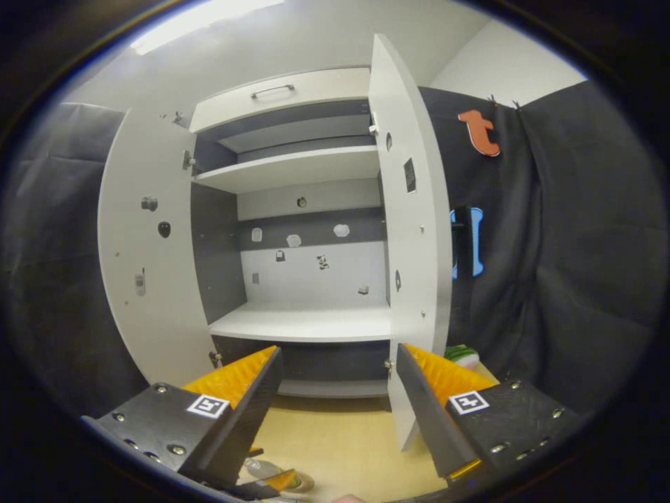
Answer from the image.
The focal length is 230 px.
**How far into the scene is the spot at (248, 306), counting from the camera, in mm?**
Depth: 736 mm.

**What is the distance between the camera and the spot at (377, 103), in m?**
I'd say 0.325 m.

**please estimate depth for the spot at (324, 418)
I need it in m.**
Approximately 0.460 m.

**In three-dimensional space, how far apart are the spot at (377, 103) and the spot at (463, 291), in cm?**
Looks like 84.0 cm.

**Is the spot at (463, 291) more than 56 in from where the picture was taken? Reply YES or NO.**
NO

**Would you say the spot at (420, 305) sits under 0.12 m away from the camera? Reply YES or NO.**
NO

